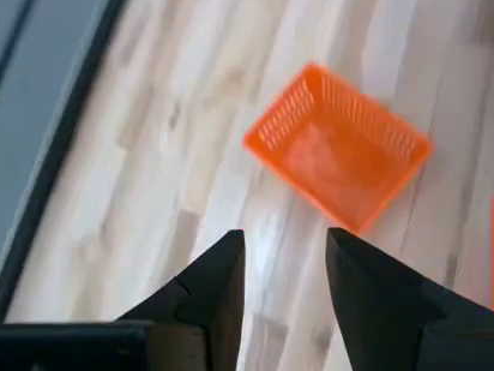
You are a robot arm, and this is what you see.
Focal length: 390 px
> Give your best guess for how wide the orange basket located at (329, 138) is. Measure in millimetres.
Around 155 mm across.
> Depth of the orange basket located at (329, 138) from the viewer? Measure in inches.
17.3 in.
